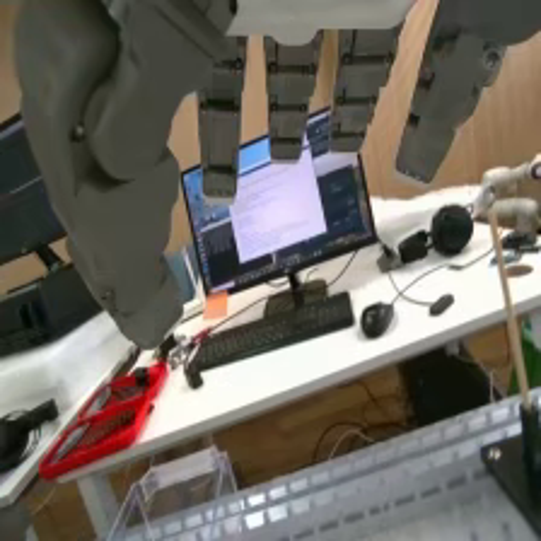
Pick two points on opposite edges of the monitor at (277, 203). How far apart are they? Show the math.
Actual span: about 52.6 cm
Edges: (195, 236), (361, 171)
Apparent span = sqrt((361 - 195)^2 + (236 - 171)^2) = 178 px
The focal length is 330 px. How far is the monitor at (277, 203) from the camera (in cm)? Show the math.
Depth = focal length * actual span / apparent span = 330 * 52.6 / 178 = 97.5 cm
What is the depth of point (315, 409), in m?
1.906
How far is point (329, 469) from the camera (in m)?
0.362
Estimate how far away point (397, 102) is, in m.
2.458
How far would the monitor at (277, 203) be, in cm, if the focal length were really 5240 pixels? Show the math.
Depth = focal length * actual span / apparent span = 5240 * 52.6 / 178 = 1548.4 cm
